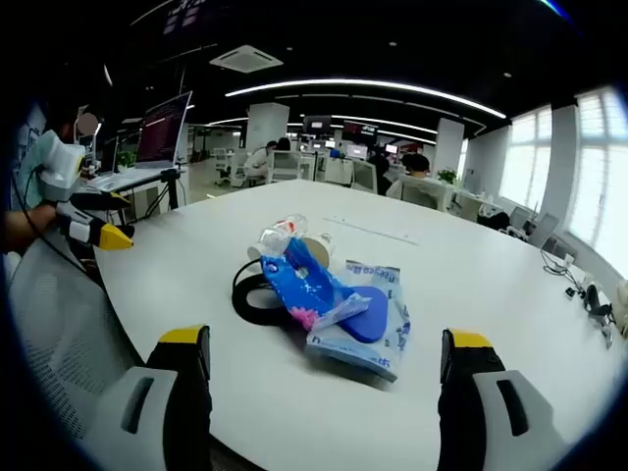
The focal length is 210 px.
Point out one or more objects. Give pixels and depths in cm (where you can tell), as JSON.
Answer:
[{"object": "blue bag", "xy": [309, 285], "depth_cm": 26.0}, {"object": "clear blue packet", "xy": [368, 319]}, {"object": "cable", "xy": [257, 292]}]

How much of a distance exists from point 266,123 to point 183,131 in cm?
242.7

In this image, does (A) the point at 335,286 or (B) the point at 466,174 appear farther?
(B) the point at 466,174

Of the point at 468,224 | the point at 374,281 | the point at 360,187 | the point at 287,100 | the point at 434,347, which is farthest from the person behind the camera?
the point at 287,100

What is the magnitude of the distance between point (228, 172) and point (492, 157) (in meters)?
6.13

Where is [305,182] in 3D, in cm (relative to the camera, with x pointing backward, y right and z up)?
(-120.0, -10.4, 34.1)

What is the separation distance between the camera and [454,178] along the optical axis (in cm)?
307.4

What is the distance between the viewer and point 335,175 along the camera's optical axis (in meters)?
5.17

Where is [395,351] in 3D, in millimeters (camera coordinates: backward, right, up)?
(-205, 85, -131)

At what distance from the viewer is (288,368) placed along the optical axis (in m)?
0.19

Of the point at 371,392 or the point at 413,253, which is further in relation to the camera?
the point at 413,253

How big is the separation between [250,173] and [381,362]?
3.53m

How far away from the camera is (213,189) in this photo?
3.70m

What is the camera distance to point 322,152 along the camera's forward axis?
3.69 meters

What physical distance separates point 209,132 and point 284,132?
2246mm

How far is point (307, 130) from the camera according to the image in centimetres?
350.0

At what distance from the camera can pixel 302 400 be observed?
6.07 inches

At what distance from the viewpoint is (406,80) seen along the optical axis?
2.93m
